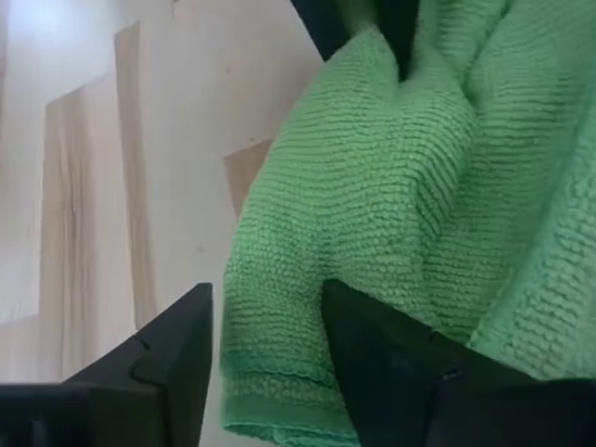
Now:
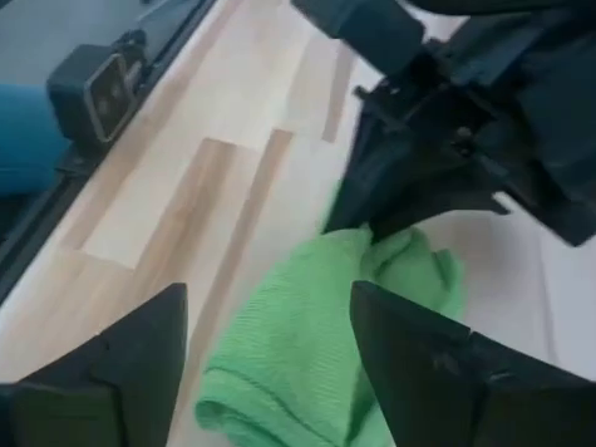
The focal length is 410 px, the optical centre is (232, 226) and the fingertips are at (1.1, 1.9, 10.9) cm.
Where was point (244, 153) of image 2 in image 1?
[95, 87]
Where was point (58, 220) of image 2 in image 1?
out of view
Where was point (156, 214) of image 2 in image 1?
[35, 227]
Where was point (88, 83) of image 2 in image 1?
out of view
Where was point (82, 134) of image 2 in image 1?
out of view
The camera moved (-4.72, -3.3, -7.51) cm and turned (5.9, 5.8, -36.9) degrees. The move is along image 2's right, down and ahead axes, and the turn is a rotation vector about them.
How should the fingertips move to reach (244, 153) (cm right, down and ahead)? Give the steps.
Match in image 1: (95, 87)
Lens distortion: small
Corrected for the turn = (95, 87) rotated by (-5.9, -5.8, 36.9) degrees = (155, 61)
Parallax in y = 61 − 153 = -92 px
Pixels from centre = 61 − 226 = -165 px
Depth = (focal length × move down − pixels from centre × move ahead) / parallax = (410 × (-3.3) − (-165) × (-7.51)) / (-92) = (-1353 − 1239.15) / (-92) = -2592.15 / (-92) = 28.2 cm
Right of the camera = (x − centre x) × depth / focal length = (244 − 232) × 28.2 / 410 = 0.8 cm
Down from the camera = (y − centre y) × depth / focal length = (153 − 226) × 28.2 / 410 = -5.0 cm
Offset = (right, down, depth) − fingertips = (0.8, -5.0, 28.2) − (1.1, 1.9, 10.9) = (-0.3, -6.9, 17.3) cm
Between the fingers? no
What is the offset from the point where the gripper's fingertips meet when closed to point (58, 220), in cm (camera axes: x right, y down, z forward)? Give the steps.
Match in image 1: out of view, so can't triangulate
Depth ≈ 24.5 cm
Right of the camera = (x − centre x) × depth / focal length = (58 − 232) × 24.5 / 410 = -10.4 cm
Down from the camera = (y − centre y) × depth / focal length = (220 − 226) × 24.5 / 410 = -0.4 cm
Offset = (right, down, depth) − fingertips = (-10.4, -0.4, 24.5) − (1.1, 1.9, 10.9) = (-11.5, -2.3, 13.6) cm
Between the fingers? no
